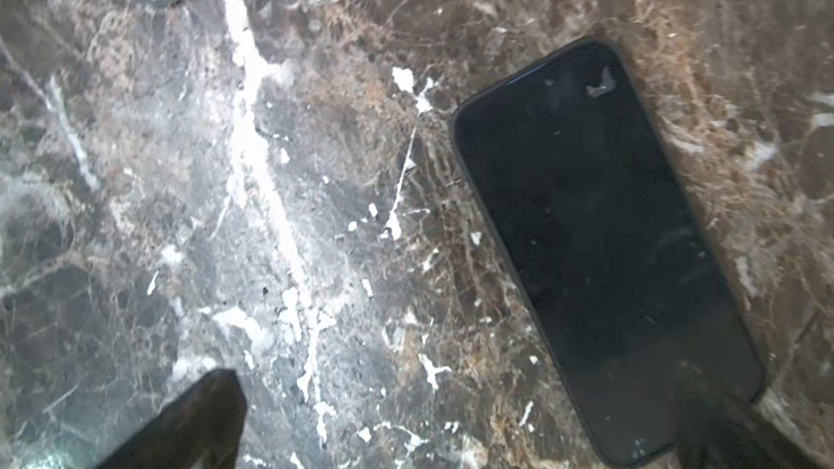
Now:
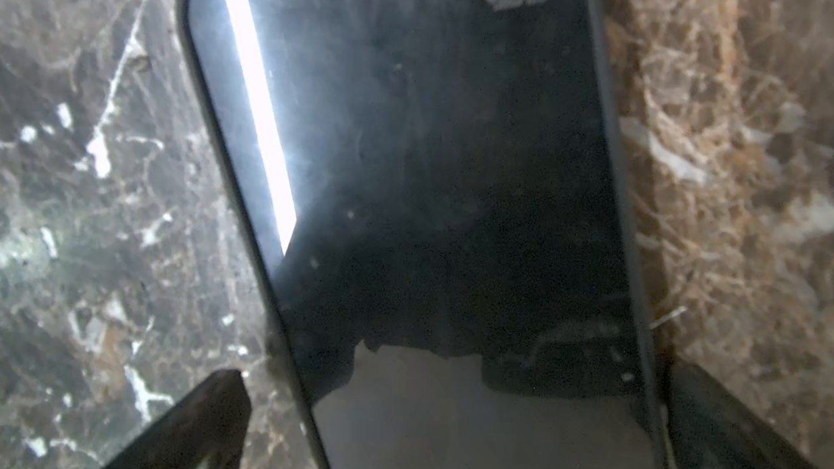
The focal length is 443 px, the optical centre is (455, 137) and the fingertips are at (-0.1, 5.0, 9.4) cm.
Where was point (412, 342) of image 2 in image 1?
[590, 270]
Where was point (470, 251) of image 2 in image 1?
[607, 211]
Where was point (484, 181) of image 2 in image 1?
[605, 174]
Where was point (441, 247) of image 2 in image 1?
[591, 213]
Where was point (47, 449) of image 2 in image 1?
[371, 434]
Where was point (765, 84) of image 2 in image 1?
[714, 99]
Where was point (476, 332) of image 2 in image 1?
[620, 255]
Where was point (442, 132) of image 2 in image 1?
[582, 156]
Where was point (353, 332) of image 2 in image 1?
[559, 275]
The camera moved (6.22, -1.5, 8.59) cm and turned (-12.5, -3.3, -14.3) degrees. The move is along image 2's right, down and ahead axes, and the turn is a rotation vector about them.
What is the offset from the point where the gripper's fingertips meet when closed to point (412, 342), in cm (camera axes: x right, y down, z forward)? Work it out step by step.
Match in image 1: (590, 270)
Lens distortion: small
Without the rotation = (590, 270) rotated by (12.5, 3.3, 14.3) degrees = (587, 203)
Disparity in x = 587 - 412 = 175 px
Pixels from centre = 587 - 455 = 132 px
Depth = (focal length * move right - pixels from centre * move ahead) / disparity = (443 * 6.22 - 132 * 8.59) / 175 = (2755.46 - 1133.88) / 175 = 1621.58 / 175 = 9.3 cm
Right of the camera ≈ -0.9 cm
Down from the camera ≈ 4.0 cm
From the fingertips = (right, down, depth) - fingertips = (-0.9, 4.0, 9.3) - (-0.1, 5.0, 9.4) = (-0.8, -1.0, -0.1) cm
Between the fingers? yes
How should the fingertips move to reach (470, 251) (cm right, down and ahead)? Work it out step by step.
Match in image 1: (607, 211)
Lens distortion: small
Without the rotation = (607, 211) rotated by (12.5, 3.3, 14.3) degrees = (621, 153)
Disparity in x = 621 - 470 = 151 px
Pixels from centre = 621 - 455 = 166 px
Depth = (focal length * move right - pixels from centre * move ahead) / disparity = (443 * 6.22 - 166 * 8.59) / 151 = (2755.46 - 1425.94) / 151 = 1329.52 / 151 = 8.8 cm
Right of the camera ≈ 0.3 cm
Down from the camera ≈ 2.1 cm
From the fingertips = (right, down, depth) - fingertips = (0.3, 2.1, 8.8) - (-0.1, 5.0, 9.4) = (0.4, -2.9, -0.6) cm
Between the fingers? no
